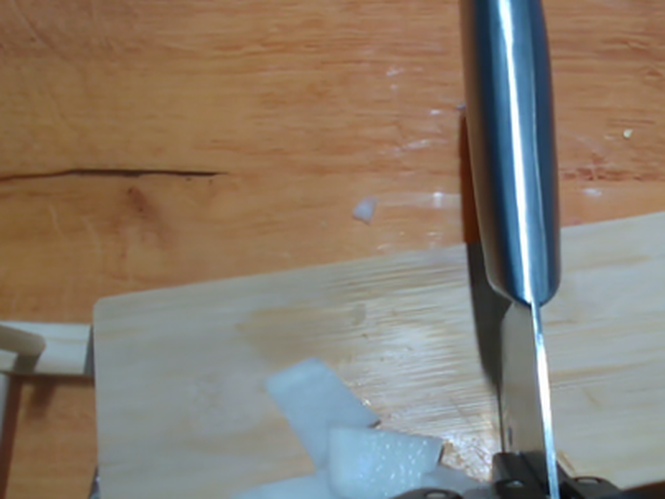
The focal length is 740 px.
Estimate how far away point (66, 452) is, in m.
0.292
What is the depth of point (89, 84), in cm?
32.8
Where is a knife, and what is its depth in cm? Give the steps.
Position in the image: (506, 33)
Opposite edges: (487, 255), (559, 251)
Size in the image = √((559 - 487)² + (255 - 251)²) = 72 px
Actual size ≈ 1.7 cm
Distance = focal length × actual size / size in the image = 740 × 1.7 / 72 = 17.5 cm
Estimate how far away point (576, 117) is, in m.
0.303
